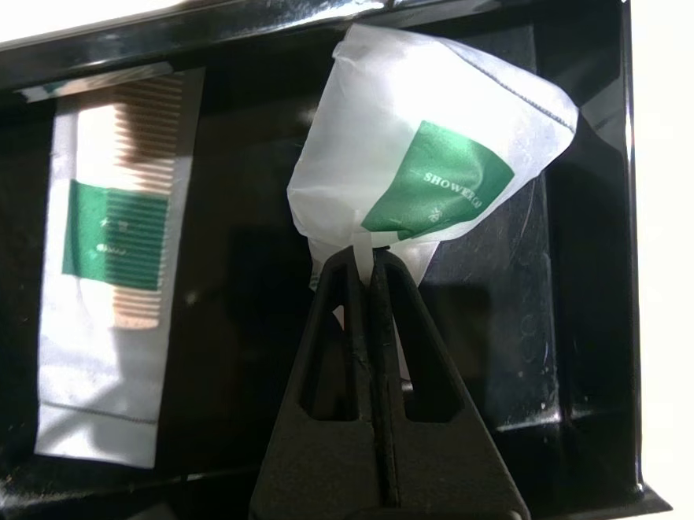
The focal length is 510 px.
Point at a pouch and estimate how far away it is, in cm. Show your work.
Location: (426, 168)
Endpoints: (398, 255), (469, 48)
Span in the image = sqrt((469 - 398)**2 + (255 - 48)**2) = 219 px
Actual span ~ 4.7 cm
Distance from the camera = focal length * actual span / span in the image = 510 * 4.7 / 219 = 10.9 cm
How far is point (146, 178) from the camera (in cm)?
14.6
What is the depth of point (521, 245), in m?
0.155
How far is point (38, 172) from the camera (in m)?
0.149
